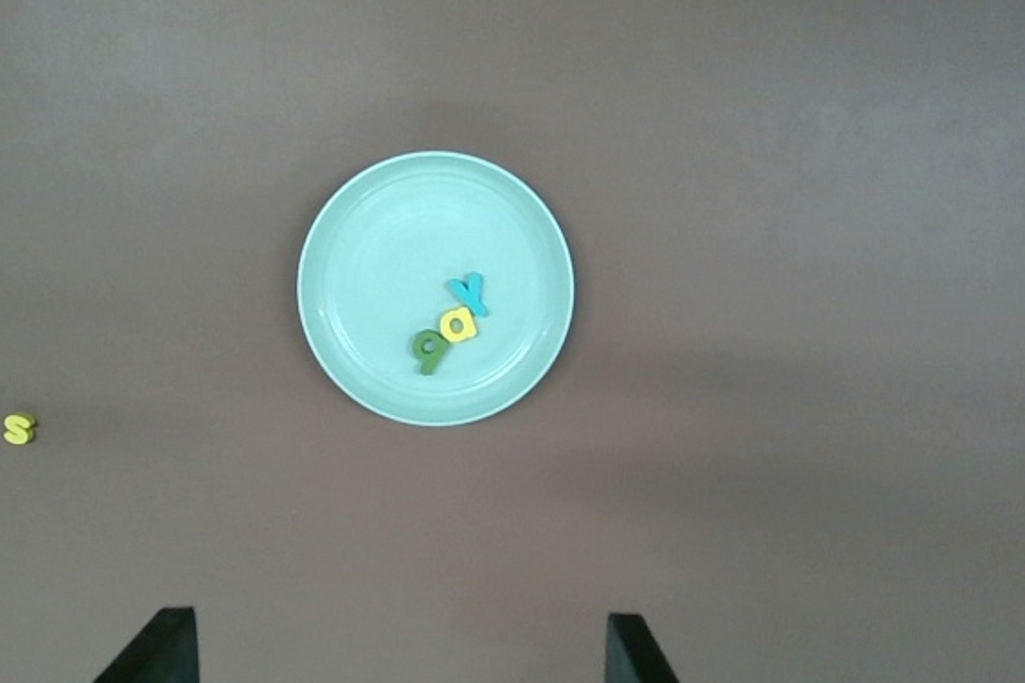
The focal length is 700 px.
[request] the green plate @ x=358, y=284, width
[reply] It's about 20.0 cm across.
